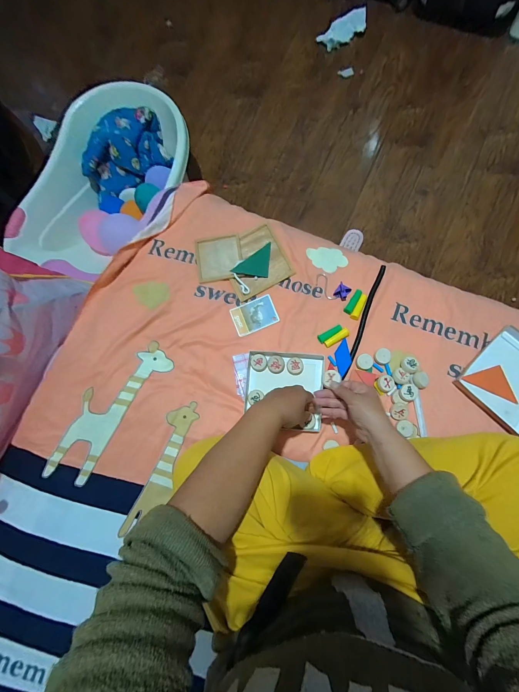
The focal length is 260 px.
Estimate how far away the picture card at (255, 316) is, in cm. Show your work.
Endpoints: (233, 325), (275, 307)
Actual size: about 10.3 cm
Apparent size = sqrt((275 - 233)^2 + (325 - 307)^2) = 46 px
Distance = focal length * actual size / apparent size = 260 * 10.3 / 46 = 58.2 cm
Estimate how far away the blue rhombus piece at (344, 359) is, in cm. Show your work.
Endpoints: (345, 338), (342, 379)
Actual size: about 8.9 cm
Apparent size = sqrt((345 - 342)^2 + (379 - 338)^2) = 41 px
Distance = focal length * actual size / apparent size = 260 * 8.9 / 41 = 56.4 cm
